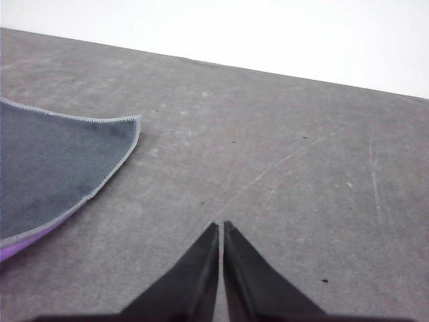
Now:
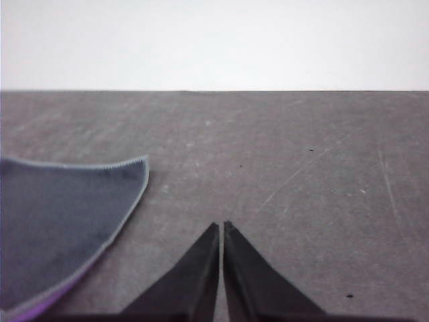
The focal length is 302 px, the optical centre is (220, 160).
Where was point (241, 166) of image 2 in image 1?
[234, 142]
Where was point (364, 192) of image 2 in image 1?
[350, 185]
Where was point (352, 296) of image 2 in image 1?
[327, 281]
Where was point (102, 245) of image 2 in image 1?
[83, 198]
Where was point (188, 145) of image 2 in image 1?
[181, 112]
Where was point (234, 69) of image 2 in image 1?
[238, 44]
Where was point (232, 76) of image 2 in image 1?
[235, 51]
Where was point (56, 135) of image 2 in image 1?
[44, 80]
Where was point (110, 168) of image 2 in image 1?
[99, 123]
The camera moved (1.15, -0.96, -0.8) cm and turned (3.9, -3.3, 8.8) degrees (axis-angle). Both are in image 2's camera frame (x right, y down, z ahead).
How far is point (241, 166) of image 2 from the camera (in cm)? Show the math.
Match in image 1: (234, 142)
Lens distortion: small
Corrected for the turn = (234, 142) rotated by (-3.9, 3.3, -8.8) degrees = (250, 159)
Disparity in x = 250 − 241 = 9 px, too small to triangulate
Depth ≈ 42.0 cm
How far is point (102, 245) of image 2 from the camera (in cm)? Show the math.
Match in image 1: (83, 198)
Lens distortion: small
Corrected for the turn = (83, 198) rotated by (-3.9, 3.3, -8.8) degrees = (111, 237)
Disparity in x = 111 − 102 = 9 px, too small to triangulate
Depth ≈ 29.8 cm
